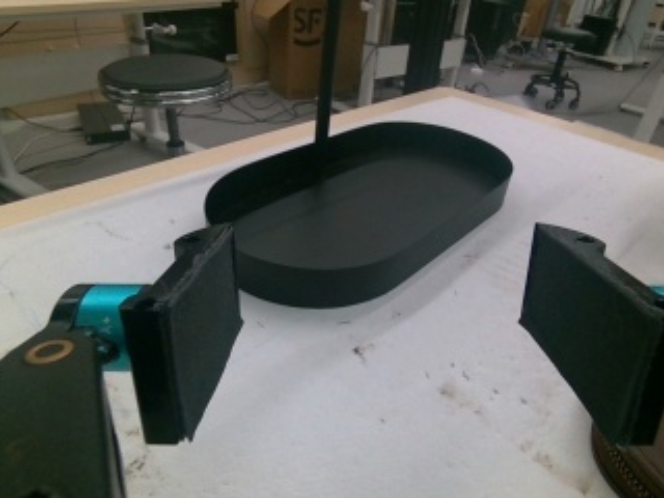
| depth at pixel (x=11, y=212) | 14 inches |
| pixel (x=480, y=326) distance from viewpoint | 11 inches |
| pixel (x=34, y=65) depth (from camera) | 59 inches |
